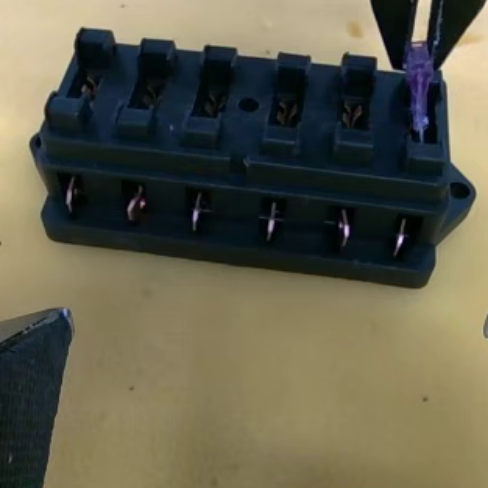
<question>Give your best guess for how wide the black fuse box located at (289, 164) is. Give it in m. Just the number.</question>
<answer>0.053</answer>
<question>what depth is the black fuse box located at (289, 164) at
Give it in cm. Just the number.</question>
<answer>13.5</answer>
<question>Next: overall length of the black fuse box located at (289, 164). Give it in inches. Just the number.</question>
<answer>4.0</answer>
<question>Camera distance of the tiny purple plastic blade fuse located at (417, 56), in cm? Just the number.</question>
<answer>13.9</answer>
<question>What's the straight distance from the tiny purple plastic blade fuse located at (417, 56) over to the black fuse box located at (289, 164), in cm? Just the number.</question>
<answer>3.9</answer>
